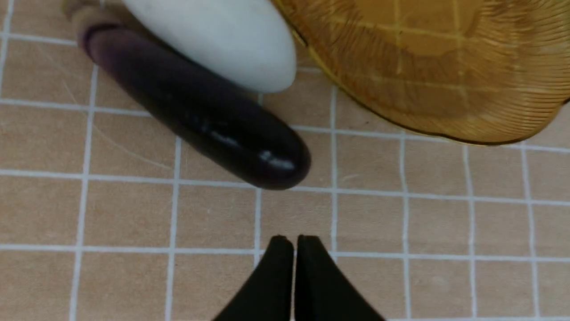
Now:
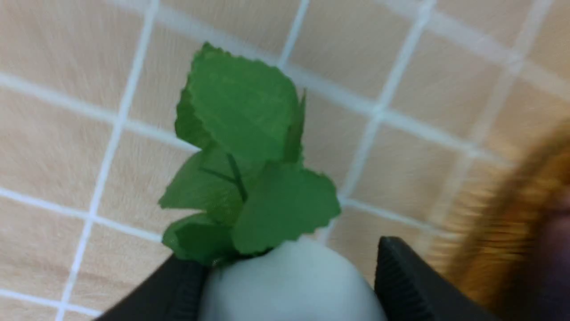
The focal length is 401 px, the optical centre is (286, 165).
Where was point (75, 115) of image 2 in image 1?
out of view
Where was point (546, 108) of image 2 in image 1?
out of view
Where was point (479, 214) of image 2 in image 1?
out of view
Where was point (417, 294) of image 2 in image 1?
on the gripper
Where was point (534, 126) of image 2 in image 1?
out of view
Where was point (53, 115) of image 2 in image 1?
out of view
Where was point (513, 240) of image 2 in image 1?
out of view
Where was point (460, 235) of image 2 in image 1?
out of view
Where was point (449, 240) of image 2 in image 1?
out of view
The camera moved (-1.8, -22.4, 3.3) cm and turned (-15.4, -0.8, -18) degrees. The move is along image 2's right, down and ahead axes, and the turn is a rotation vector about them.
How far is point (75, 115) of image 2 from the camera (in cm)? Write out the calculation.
In image 1: out of view, so can't triangulate
Depth ≈ 14.0 cm
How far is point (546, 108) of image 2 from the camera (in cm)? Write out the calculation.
In image 1: out of view, so can't triangulate
Depth ≈ 17.8 cm
